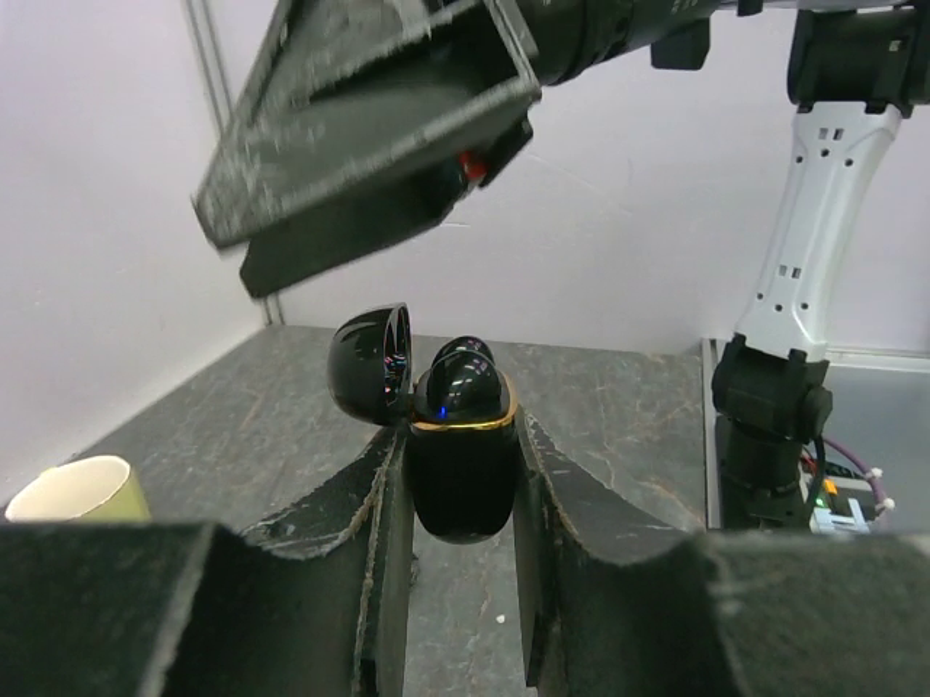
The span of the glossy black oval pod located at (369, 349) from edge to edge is 1.6 centimeters.
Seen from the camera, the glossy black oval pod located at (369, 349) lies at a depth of 10.8 centimeters.
